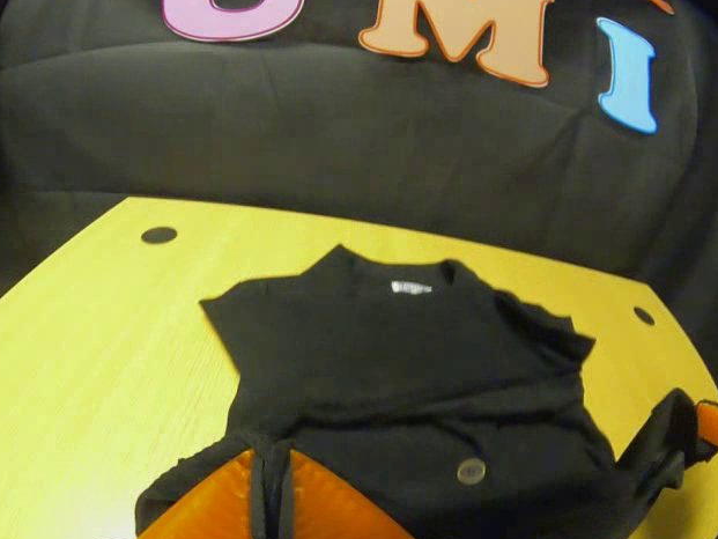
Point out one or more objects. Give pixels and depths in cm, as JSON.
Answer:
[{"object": "black buttoned garment", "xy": [416, 376], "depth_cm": 27.2}, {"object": "yellow wooden table", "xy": [46, 399], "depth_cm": 19.2}]

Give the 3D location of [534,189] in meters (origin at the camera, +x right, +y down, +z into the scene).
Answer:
(0.342, -0.175, 0.630)

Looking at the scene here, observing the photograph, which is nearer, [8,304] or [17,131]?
[8,304]

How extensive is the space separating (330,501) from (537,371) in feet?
0.890

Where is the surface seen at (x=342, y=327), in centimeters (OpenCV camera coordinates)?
(-1.3, 5.7, 31.4)

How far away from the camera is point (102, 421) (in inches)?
7.72

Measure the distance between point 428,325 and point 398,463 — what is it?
0.148 meters

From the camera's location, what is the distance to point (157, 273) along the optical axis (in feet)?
1.212

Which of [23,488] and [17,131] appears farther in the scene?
[17,131]

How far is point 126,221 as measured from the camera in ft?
1.537

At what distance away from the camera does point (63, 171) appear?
21.44 inches

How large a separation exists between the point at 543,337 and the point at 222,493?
1.051 feet

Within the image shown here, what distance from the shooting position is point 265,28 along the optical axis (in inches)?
18.34

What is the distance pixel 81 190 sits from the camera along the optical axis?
22.63 inches

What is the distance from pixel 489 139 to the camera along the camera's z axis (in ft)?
1.914

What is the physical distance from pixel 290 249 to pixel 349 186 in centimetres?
20.5

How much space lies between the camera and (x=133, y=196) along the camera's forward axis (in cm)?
59.0

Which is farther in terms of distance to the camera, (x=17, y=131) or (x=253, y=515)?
(x=17, y=131)
